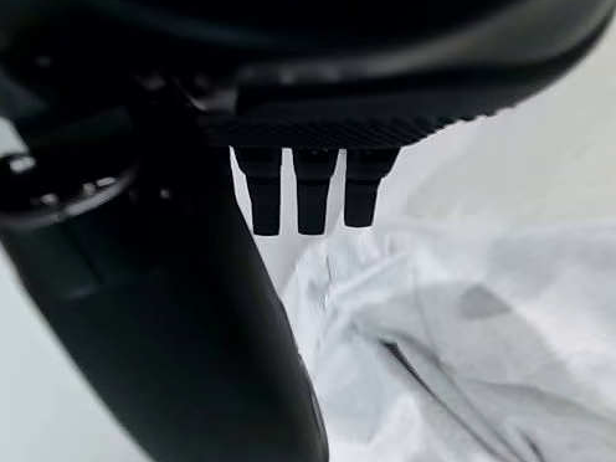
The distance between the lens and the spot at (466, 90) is 2.5 inches.
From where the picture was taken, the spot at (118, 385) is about 2.5 inches away.
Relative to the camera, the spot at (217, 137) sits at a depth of 2.8 inches.
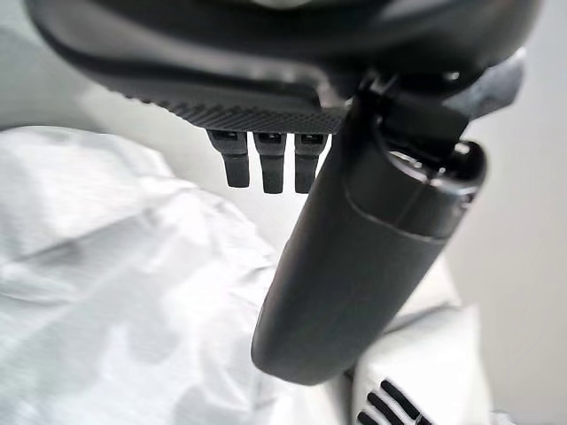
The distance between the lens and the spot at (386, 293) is 2.8 inches.
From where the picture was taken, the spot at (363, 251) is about 2.6 inches away.
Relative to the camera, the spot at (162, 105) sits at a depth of 2.5 inches.
